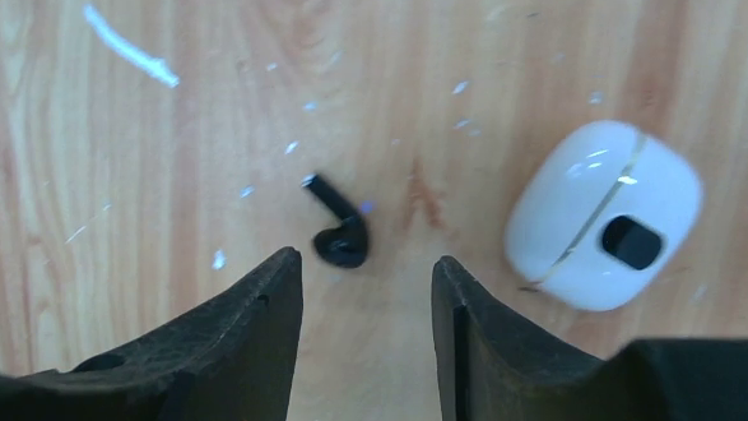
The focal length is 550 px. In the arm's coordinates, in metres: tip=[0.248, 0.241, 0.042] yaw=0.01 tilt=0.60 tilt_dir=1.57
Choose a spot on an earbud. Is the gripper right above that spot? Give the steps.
Earbud: at (342, 244)
Going straight down, the gripper lands at: (369, 230)
Gap right in the picture: about -0.009 m
Gap up in the picture: about -0.005 m
Picture right, in the arm's axes = (cos(yaw), sin(yaw)) = (cos(0.01), sin(0.01)) = (1.000, 0.010)
Picture up, in the arm's axes = (-sin(yaw), cos(yaw)) = (-0.010, 1.000)
Move = gap right * picture right + gap up * picture up = -0.009 * (1.000, 0.010) + (-0.005) * (-0.010, 1.000) = (-0.009, -0.005) m
New position = tip + move = (0.248, 0.241) + (-0.009, -0.005) = (0.239, 0.236) m
Length of the move = sqrt((-0.009)^2 + (-0.005)^2) = 0.010 m
Lined up (within 0.02 m)? 0.010 < 0.02, so yes
